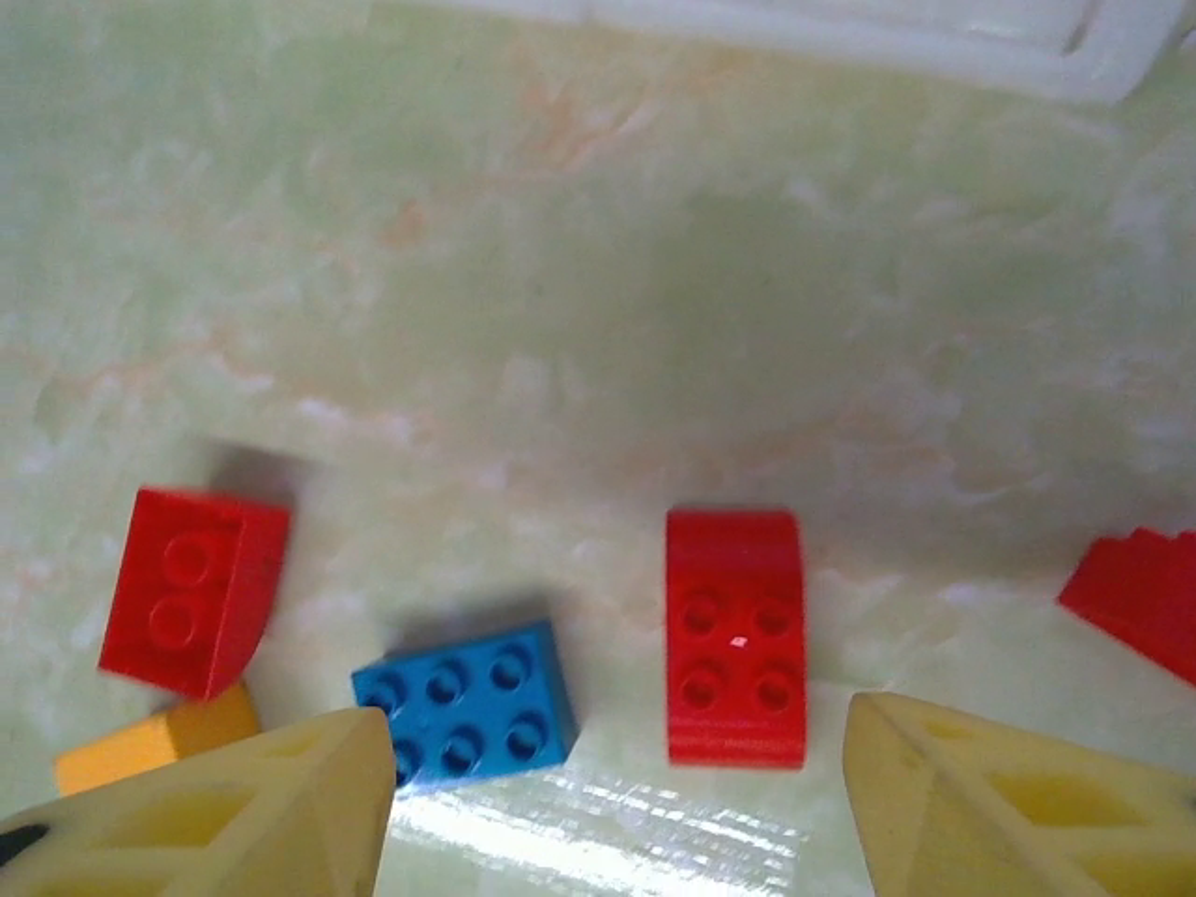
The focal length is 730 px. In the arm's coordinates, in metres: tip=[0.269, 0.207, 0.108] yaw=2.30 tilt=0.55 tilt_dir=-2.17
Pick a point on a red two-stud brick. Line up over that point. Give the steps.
Red two-stud brick: at (191, 583)
Where the gripper would land: (663, 639)
Offset right in the image ~ -0.118 m
Offset up in the image ~ 0.014 m
Image right, in the arm's axes = (cos(yaw), sin(yaw)) = (cos(2.30), sin(2.30)) = (-0.666, 0.746)
Image up, in the arm's axes = (-sin(yaw), cos(yaw)) = (-0.746, -0.666)
Move = offset right * image right + offset up * image up = -0.118 * (-0.666, 0.746) + 0.014 * (-0.746, -0.666) = (0.068, -0.097) m
Goal = tip + move = (0.269, 0.207) + (0.068, -0.097) = (0.337, 0.110) m
Distance to move = sqrt(0.068**2 + (-0.097)**2) = 0.118 m
Already lined up (within 0.02 m)? 0.118 >= 0.02, so no
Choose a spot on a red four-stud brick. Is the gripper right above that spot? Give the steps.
Red four-stud brick: at (737, 636)
Where the gripper would land: (663, 639)
Offset right in the image ~ 0.017 m
Offset up in the image ~ 0.001 m
Image right, in the arm's axes = (cos(yaw), sin(yaw)) = (cos(2.30), sin(2.30)) = (-0.666, 0.746)
Image up, in the arm's axes = (-sin(yaw), cos(yaw)) = (-0.746, -0.666)
Move = offset right * image right + offset up * image up = 0.017 * (-0.666, 0.746) + 0.001 * (-0.746, -0.666) = (-0.012, 0.012) m
Goal = tip + move = (0.269, 0.207) + (-0.012, 0.012) = (0.257, 0.219) m
Distance to move = sqrt((-0.012)**2 + 0.012**2) = 0.017 m
Lined up (within 0.02 m)? 0.017 < 0.02, so yes
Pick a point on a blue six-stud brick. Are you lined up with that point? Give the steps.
Blue six-stud brick: at (464, 701)
Where the gripper would land: (663, 639)
Offset right in the image ~ -0.048 m
Offset up in the image ~ -0.015 m
Image right, in the arm's axes = (cos(yaw), sin(yaw)) = (cos(2.30), sin(2.30)) = (-0.666, 0.746)
Image up, in the arm's axes = (-sin(yaw), cos(yaw)) = (-0.746, -0.666)
Move = offset right * image right + offset up * image up = -0.048 * (-0.666, 0.746) + (-0.015) * (-0.746, -0.666) = (0.043, -0.026) m
Goal = tip + move = (0.269, 0.207) + (0.043, -0.026) = (0.312, 0.181) m
Distance to move = sqrt(0.043**2 + (-0.026)**2) = 0.050 m
Lined up (within 0.02 m)? 0.050 >= 0.02, so no
